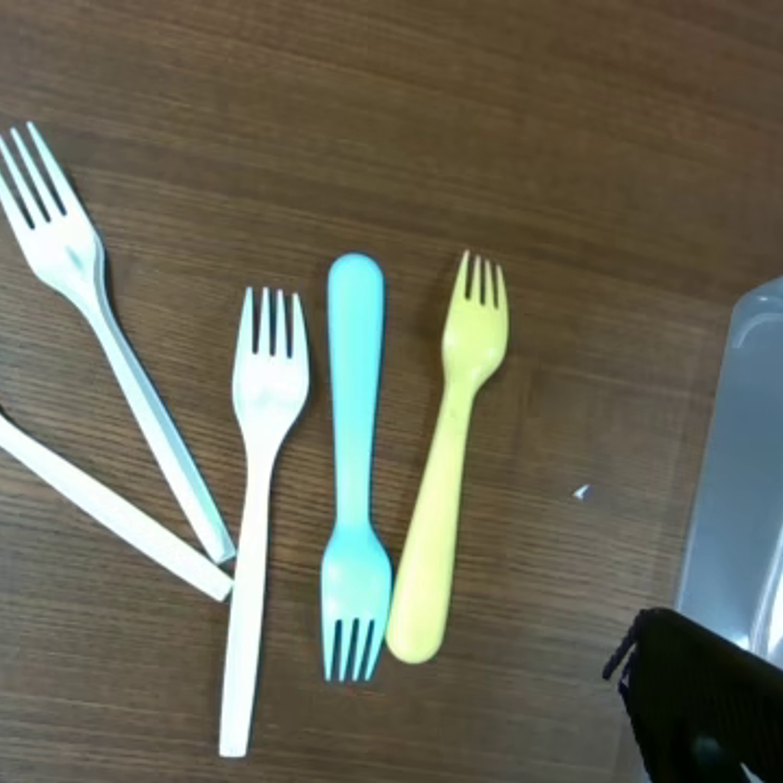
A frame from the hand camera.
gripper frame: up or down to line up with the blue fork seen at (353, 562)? Down
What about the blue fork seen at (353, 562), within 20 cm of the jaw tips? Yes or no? Yes
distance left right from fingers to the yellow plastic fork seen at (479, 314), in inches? Right by 2.8 in
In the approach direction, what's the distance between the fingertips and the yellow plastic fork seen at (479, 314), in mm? About 188 mm
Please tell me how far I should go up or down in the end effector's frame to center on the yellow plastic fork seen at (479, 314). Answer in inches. Down by 0.8 in
